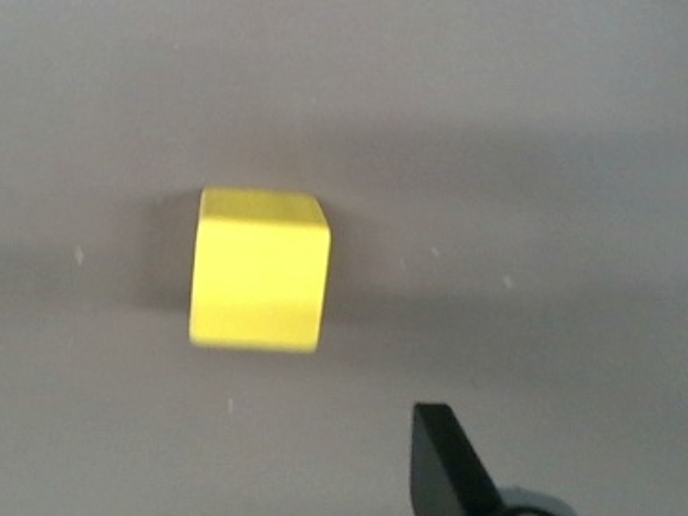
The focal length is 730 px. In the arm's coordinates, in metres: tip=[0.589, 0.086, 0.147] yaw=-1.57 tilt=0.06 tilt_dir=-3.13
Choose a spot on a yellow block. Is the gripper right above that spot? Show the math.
Yellow block: pixel (261, 240)
Going straight down, the gripper lands at: (220, 263)
Gap right in the image ≈ 0.016 m
Gap up in the image ≈ 0.008 m
Image right, in the arm's axes = (cos(yaw), sin(yaw)) = (cos(-1.57), sin(-1.57)) = (0.001, -1.000)
Image up, in the arm's axes = (-sin(yaw), cos(yaw)) = (1.000, 0.001)
Move = gap right × image right + gap up × image up = 0.016 × (0.001, -1.000) + 0.008 × (1.000, 0.001) = (0.008, -0.016) m
New position = tip + move = (0.589, 0.086) + (0.008, -0.016) = (0.597, 0.070) m
Distance to move = √(0.008² + (-0.016)²) = 0.018 m
Lined up (within 0.02 m)? 0.018 < 0.02, so yes
